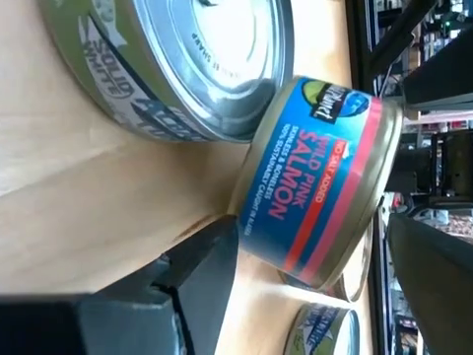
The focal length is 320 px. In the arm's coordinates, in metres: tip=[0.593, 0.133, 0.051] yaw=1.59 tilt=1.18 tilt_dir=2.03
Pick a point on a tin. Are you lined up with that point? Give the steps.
Tin: at (180, 64)
Where the gripper would land if lowered vertically: (308, 231)
Gap right in the picture: about -0.040 m
Gap up in the picture: about 0.047 m
Picture right, in the arm's axes = (cos(yaw), sin(yaw)) = (cos(1.59), sin(1.59)) = (-0.019, 1.000)
Picture up, in the arm's axes = (-sin(yaw), cos(yaw)) = (-1.000, -0.019)
Move = gap right * picture right + gap up * picture up = -0.040 * (-0.019, 1.000) + 0.047 * (-1.000, -0.019) = (-0.046, -0.041) m
Target = tip + move = (0.593, 0.133) + (-0.046, -0.041) = (0.547, 0.092) m
Length of the move = sqrt((-0.046)^2 + (-0.041)^2) = 0.062 m
Lined up (within 0.02 m)? 0.062 >= 0.02, so no
